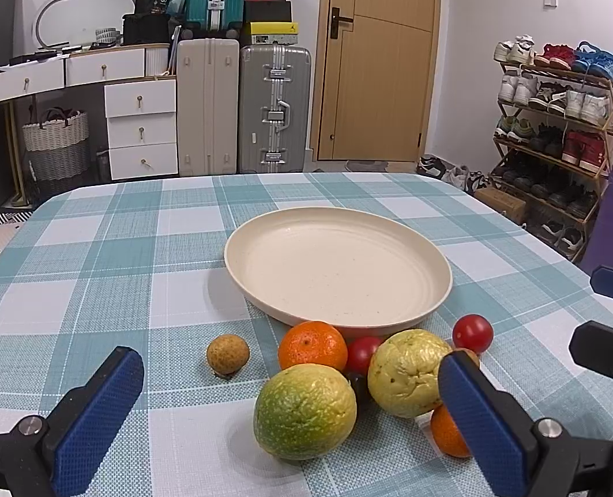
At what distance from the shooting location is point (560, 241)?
167.1cm

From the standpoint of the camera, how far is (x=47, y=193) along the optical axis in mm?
1691

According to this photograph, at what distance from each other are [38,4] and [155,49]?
111.3cm

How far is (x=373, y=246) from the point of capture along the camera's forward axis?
16.80 inches

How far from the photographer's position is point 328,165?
2.672 m

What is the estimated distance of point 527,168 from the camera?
192.8 cm

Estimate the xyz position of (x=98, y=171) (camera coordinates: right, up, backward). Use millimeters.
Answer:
(-1235, 460, -1818)

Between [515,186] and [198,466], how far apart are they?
2.259m

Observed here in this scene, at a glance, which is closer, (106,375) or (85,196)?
(106,375)

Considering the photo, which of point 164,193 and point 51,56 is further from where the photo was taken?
point 51,56

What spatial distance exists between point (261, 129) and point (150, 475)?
1.877m

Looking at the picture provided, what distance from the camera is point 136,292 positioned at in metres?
0.327

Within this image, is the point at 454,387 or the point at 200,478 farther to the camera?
the point at 200,478

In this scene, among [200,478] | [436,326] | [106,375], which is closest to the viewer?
[106,375]

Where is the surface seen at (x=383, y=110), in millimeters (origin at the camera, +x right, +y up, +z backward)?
(608, 1069, -2573)

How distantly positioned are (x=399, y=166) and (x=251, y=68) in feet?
5.207

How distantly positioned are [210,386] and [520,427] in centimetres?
22.2

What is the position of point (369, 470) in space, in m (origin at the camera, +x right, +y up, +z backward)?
(0.041, -0.139, -0.188)

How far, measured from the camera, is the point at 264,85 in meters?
1.737

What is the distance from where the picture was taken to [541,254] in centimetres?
46.8

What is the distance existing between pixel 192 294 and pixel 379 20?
2.647m

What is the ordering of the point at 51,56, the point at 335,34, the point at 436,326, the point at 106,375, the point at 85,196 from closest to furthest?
the point at 106,375 → the point at 436,326 → the point at 85,196 → the point at 51,56 → the point at 335,34

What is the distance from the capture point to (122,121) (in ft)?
5.438
